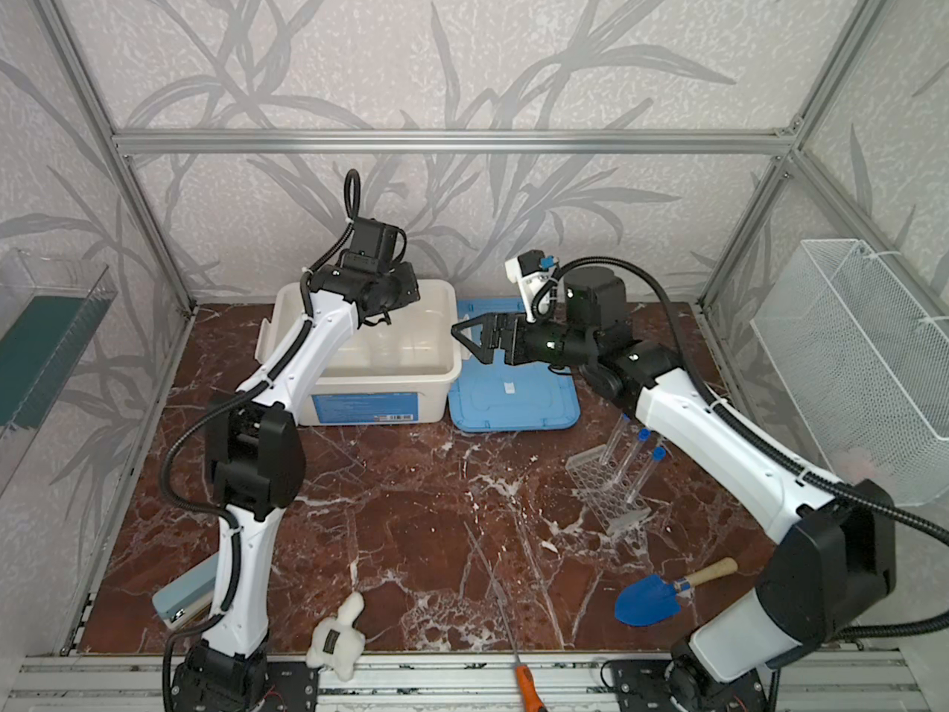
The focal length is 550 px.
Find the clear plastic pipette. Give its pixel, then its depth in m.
(498, 588), 0.840 m
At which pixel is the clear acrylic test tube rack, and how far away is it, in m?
(598, 474), 0.944 m
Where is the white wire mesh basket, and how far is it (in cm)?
(907, 419), 62.7 cm
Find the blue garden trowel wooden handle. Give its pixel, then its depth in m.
(649, 599), 0.841 m
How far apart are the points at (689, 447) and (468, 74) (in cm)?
68.5
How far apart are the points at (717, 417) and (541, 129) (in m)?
0.646
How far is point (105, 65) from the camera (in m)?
0.876
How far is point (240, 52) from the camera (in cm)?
87.2
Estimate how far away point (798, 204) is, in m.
1.002
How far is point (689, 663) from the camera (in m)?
0.666
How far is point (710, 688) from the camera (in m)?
0.645
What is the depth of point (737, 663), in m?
0.595
